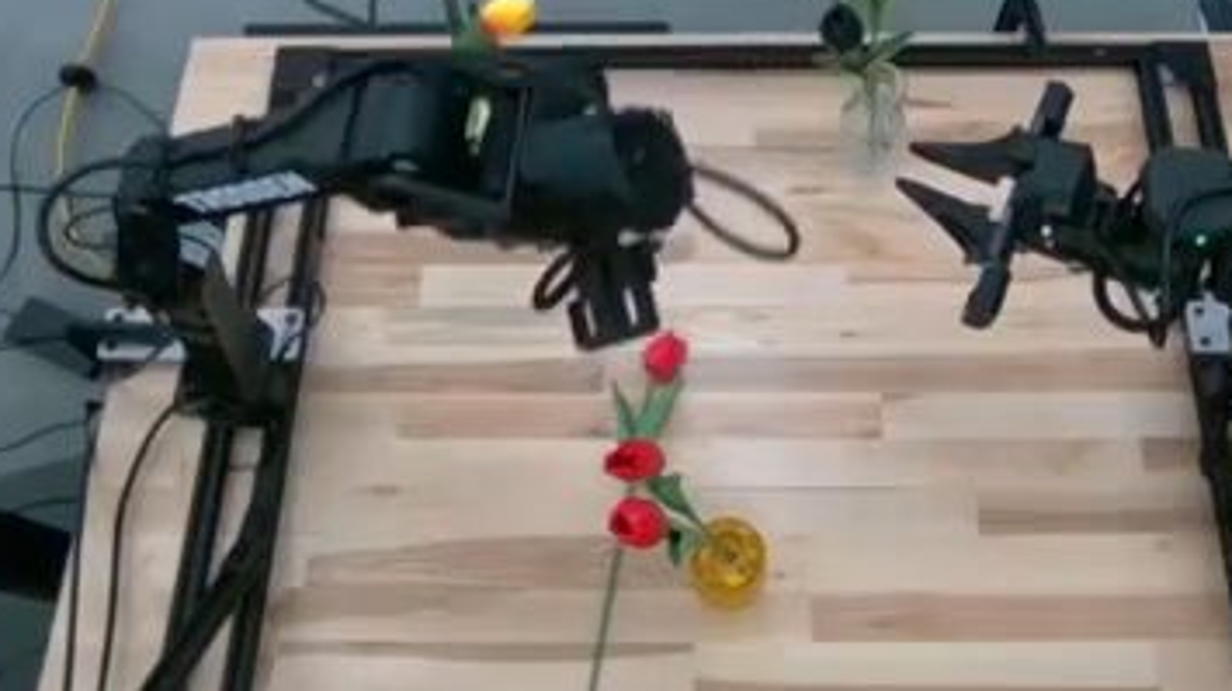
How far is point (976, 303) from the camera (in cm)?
74.0
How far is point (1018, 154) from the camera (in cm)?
78.3
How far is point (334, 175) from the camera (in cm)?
53.7
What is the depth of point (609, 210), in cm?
55.9
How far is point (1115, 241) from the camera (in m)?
0.751
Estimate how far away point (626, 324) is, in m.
0.665
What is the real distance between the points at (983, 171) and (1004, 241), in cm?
7.3
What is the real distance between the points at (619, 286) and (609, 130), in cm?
15.5
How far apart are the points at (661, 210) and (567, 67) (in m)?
0.164
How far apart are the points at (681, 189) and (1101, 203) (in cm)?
30.6
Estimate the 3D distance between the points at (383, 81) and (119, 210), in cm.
19.4
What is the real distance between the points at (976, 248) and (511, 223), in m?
0.338
